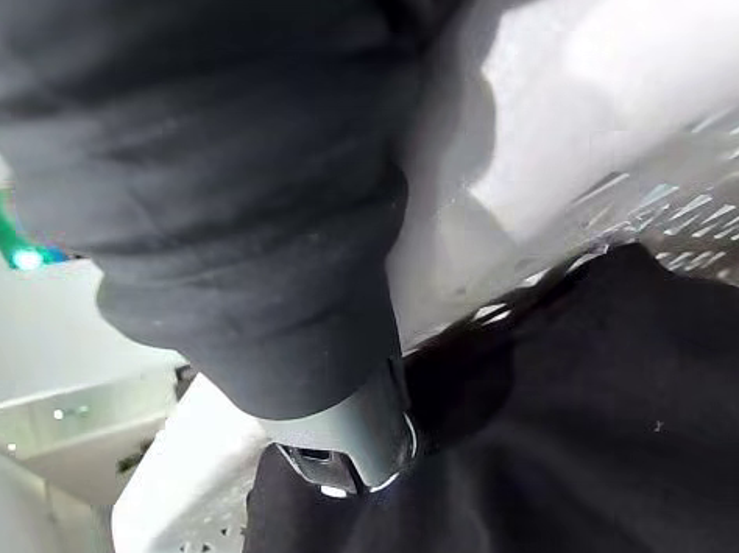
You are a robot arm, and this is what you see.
Query: Need to know the nearer one: the spot at pixel <565, 331> or the black garment near <649, 479>.
Result: the black garment near <649, 479>
Query: Need to know the nearer one: the spot at pixel <480, 433> or the spot at pixel <303, 321>.
Result: the spot at pixel <303, 321>
Query: Need to know the nearer one: the spot at pixel <521, 479> or the spot at pixel <420, 97>.
Result: the spot at pixel <420, 97>
Query: Need to know the nearer one: the spot at pixel <689, 150> or the spot at pixel <300, 274>.
Result: the spot at pixel <300, 274>
Query: Distance, the spot at pixel <303, 321> to the black garment near <649, 479>? (Unit: meters)
Result: about 0.075 m
